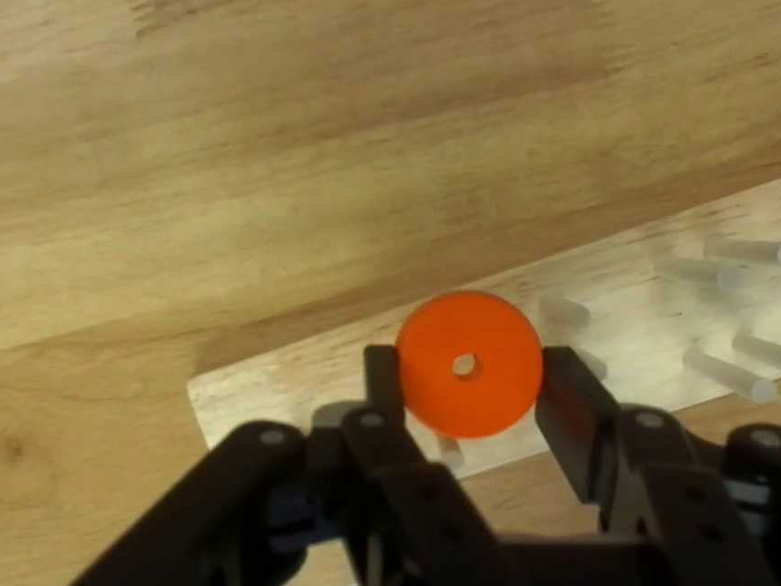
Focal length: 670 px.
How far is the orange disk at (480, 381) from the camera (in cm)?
16.0
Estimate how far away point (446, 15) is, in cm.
19.1
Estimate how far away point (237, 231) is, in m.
0.201
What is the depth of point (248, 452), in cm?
11.3
